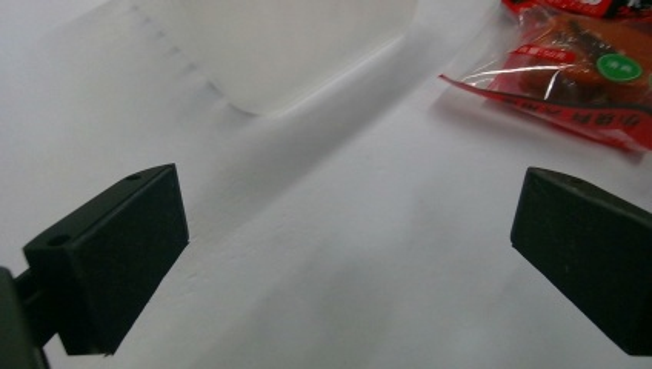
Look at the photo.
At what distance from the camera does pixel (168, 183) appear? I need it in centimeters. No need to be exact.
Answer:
Close to 8 centimeters.
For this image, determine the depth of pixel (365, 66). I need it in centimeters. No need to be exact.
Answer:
The camera is 20 centimeters from pixel (365, 66).
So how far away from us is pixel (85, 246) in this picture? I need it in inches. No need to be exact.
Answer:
Around 2 inches.
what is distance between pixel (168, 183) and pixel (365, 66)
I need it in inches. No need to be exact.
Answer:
It comes to 6 inches.
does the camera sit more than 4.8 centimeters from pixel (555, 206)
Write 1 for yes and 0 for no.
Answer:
1
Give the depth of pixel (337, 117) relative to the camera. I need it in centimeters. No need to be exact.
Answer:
It's about 18 centimeters away.
